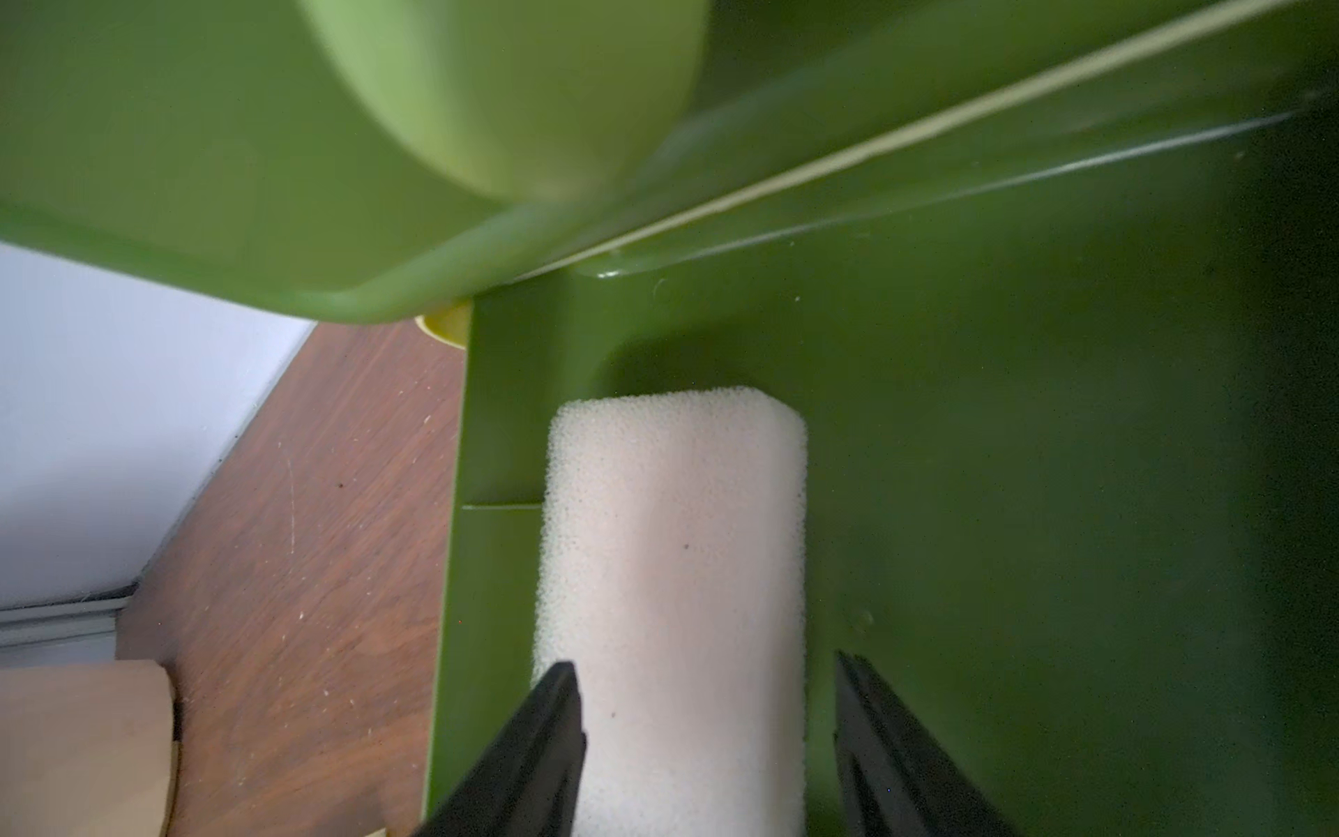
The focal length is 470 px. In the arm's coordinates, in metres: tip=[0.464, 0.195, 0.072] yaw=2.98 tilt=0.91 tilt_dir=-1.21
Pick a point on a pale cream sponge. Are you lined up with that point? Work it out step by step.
Pale cream sponge: at (671, 559)
Spot straight below the gripper: (722, 673)
Gap right in the image ≈ -0.012 m
Gap up in the image ≈ 0.022 m
Image right, in the arm's axes = (cos(yaw), sin(yaw)) = (cos(2.98), sin(2.98)) = (-0.987, 0.161)
Image up, in the arm's axes = (-sin(yaw), cos(yaw)) = (-0.161, -0.987)
Move = gap right × image right + gap up × image up = -0.012 × (-0.987, 0.161) + 0.022 × (-0.161, -0.987) = (0.008, -0.024) m
New position = tip + move = (0.464, 0.195) + (0.008, -0.024) = (0.472, 0.171) m
Length of the move = √(0.008² + (-0.024)²) = 0.025 m
Lined up (within 0.02 m)? 0.025 ≥ 0.02, so no
